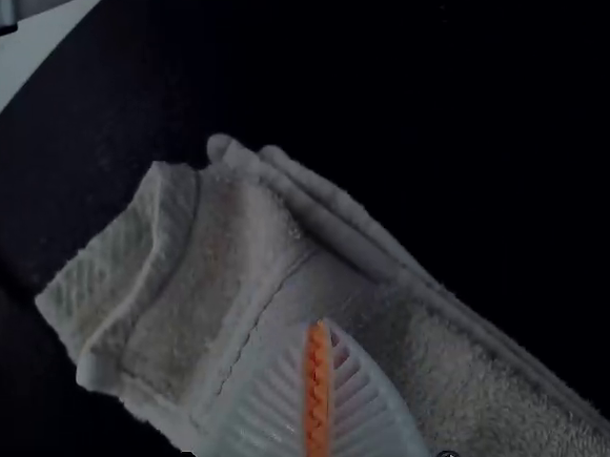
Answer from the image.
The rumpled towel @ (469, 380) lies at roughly 0.17 m from the camera.
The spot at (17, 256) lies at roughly 0.33 m from the camera.
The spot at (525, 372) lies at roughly 0.17 m from the camera.
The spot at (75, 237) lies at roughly 0.31 m from the camera.
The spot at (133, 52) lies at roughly 0.37 m from the camera.
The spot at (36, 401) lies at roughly 0.27 m from the camera.
